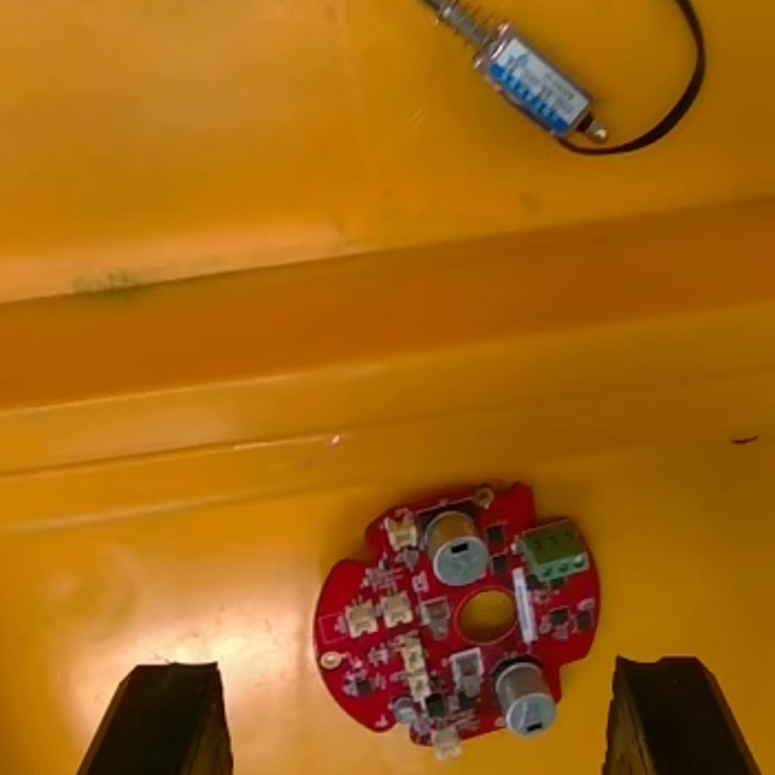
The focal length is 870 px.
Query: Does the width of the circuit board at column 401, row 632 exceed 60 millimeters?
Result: Yes.
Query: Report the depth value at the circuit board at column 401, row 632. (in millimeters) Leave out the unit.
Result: 265
